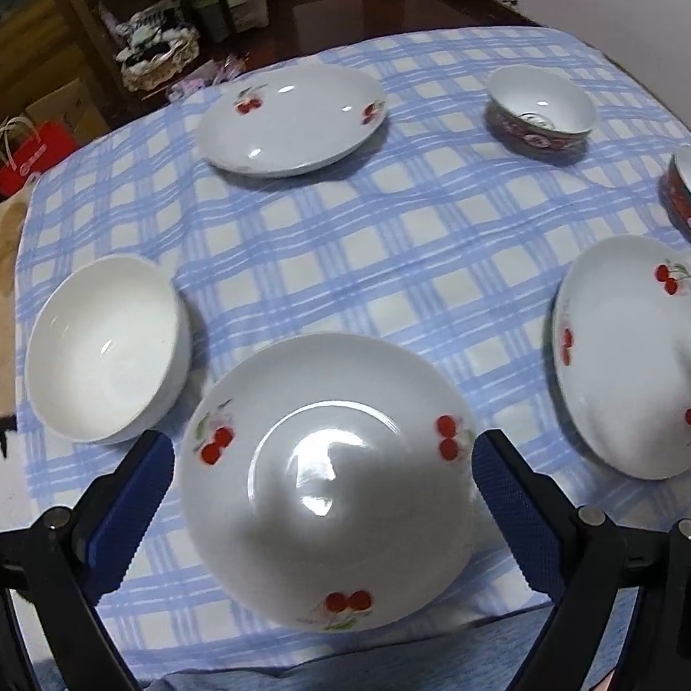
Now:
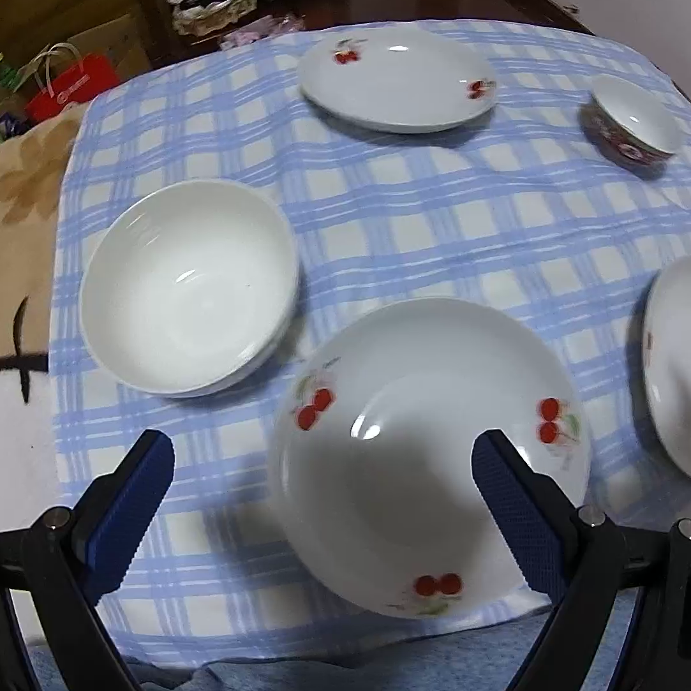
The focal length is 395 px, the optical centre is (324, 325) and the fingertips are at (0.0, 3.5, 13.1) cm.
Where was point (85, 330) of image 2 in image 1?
[30, 395]
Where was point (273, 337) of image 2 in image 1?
[161, 389]
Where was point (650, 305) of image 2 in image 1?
[563, 301]
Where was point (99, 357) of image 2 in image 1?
[42, 416]
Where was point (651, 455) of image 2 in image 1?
[584, 459]
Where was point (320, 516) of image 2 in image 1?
[233, 541]
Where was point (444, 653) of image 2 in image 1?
[365, 667]
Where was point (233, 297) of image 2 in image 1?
[149, 354]
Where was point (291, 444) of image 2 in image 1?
[199, 478]
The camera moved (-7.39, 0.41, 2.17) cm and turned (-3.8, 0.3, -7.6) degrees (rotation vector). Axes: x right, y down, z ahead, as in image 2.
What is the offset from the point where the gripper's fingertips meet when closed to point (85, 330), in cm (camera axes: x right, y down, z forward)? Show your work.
In image 1: (30, 395)
Lens distortion: too large to triangulate
Depth by eye ~ 19.8 cm
Right of the camera ~ -13.8 cm
Down from the camera ~ 0.3 cm
From the fingertips = (right, down, depth) - fingertips = (-13.8, 0.3, 19.8) - (0.0, 3.5, 13.1) = (-13.8, -3.2, 6.7) cm
Is that point where the fingertips would close? no
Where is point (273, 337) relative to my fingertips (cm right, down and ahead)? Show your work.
In image 1: (161, 389)
Lens distortion: too large to triangulate
Depth by eye ~ 19.6 cm
Right of the camera = (x - centre x) * depth / focal length = (273 - 324) * 19.6 / 395 = -2.5 cm
Down from the camera = (y - centre y) * depth / focal length = (337 - 325) * 19.6 / 395 = 0.6 cm
From the fingertips = (right, down, depth) - fingertips = (-2.5, 0.6, 19.6) - (0.0, 3.5, 13.1) = (-2.5, -2.9, 6.5) cm
Is that point where the fingertips would close? no
